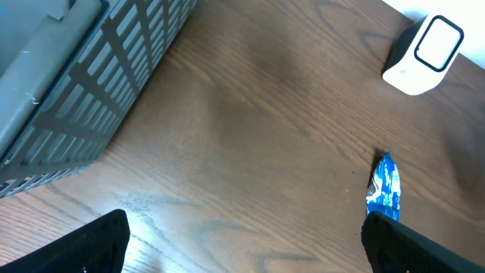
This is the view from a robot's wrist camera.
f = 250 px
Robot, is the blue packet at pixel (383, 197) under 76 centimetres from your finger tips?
yes
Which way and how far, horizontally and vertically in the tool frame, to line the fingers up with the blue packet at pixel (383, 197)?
right 25.2 centimetres, down 22.1 centimetres
